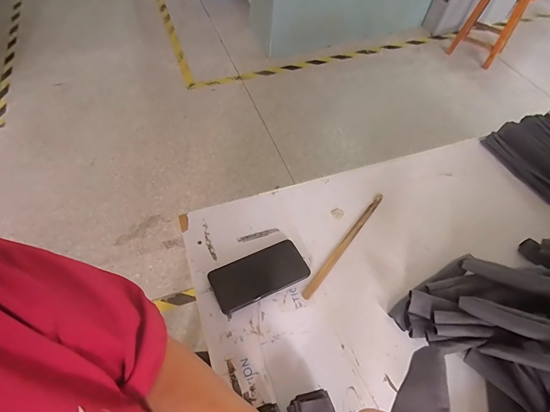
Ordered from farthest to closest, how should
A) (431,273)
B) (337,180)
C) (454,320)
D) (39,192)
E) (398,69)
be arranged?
1. (398,69)
2. (39,192)
3. (337,180)
4. (431,273)
5. (454,320)

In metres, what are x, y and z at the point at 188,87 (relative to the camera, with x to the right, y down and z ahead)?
(-0.581, -0.791, 2.077)

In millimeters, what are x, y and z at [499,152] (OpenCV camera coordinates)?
(486, -118, 754)

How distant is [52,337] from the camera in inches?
8.34

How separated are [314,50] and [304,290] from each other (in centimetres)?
209.0

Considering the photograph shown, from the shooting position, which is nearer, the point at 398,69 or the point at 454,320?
the point at 454,320

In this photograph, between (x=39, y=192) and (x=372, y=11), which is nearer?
(x=39, y=192)

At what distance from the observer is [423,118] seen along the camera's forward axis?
2.178 meters

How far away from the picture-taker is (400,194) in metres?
0.673

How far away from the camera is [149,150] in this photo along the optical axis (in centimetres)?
170.6

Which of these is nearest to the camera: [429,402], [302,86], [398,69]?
[429,402]

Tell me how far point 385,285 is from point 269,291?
0.673ft

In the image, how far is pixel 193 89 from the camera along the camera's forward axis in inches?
81.53

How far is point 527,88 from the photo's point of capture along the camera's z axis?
2164 millimetres

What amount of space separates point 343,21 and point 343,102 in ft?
1.908

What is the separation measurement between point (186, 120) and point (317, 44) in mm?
1069

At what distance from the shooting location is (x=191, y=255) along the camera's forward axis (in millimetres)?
570

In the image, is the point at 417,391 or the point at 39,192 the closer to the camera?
the point at 417,391

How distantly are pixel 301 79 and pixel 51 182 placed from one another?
5.350 feet

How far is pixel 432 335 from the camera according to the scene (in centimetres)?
49.8

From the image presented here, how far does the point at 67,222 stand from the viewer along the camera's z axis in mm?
1436

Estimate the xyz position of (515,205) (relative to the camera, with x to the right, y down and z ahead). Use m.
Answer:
(0.476, -0.002, 0.690)

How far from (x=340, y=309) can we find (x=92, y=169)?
1609 millimetres
